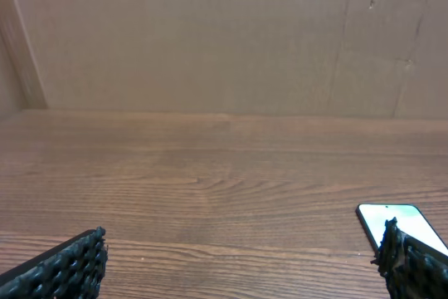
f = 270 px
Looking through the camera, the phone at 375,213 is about 33.4 centimetres away.
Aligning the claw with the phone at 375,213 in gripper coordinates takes 17.6 centimetres right and 14.6 centimetres down.
